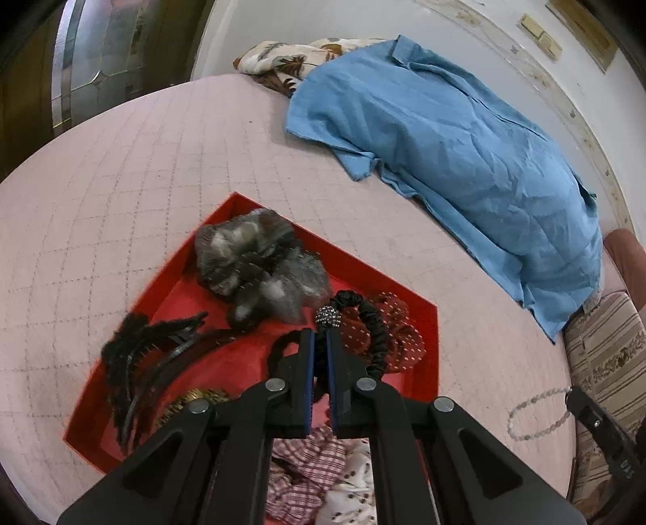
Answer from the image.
Relative to the camera, the red dotted scrunchie seen at (400,331) sits at a depth of 20.2 cm.
Between the crumpled blue cloth seen at (464,137) and the red tray seen at (178,267), the more distant from the lens is the crumpled blue cloth.
Seen from the camera, the patterned pillow seen at (283,61) lies at a depth of 40.3 cm.
